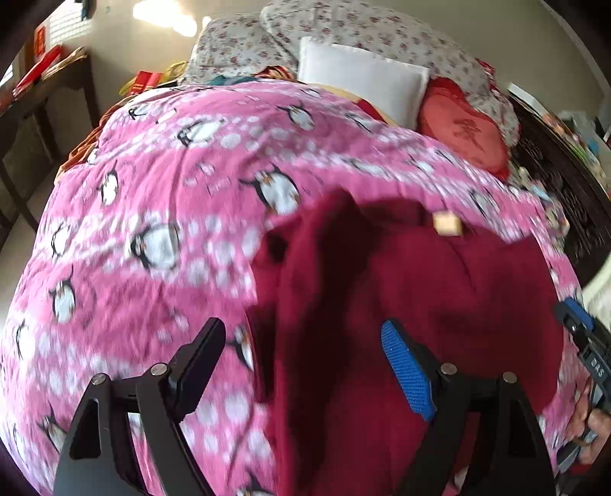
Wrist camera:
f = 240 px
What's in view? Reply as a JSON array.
["dark red garment", "pink penguin-print blanket", "white pillow", "floral-print bedding", "red cushion", "black grippers with blue pads", "dark carved wooden furniture", "dark table", "hand"]

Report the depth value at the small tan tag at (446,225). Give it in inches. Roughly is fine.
8 inches

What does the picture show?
Black grippers with blue pads hold a dark red garment over a bed covered with a pink penguin-print blanket, with pillows at the far end.

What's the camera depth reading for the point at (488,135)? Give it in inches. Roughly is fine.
21 inches

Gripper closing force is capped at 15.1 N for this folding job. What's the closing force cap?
15.1 N

